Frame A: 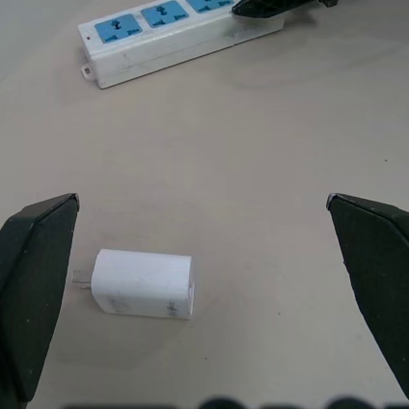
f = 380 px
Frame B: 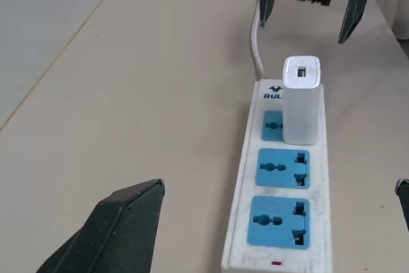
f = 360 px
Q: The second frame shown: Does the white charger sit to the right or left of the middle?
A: Right.
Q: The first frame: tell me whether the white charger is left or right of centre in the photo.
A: Left.
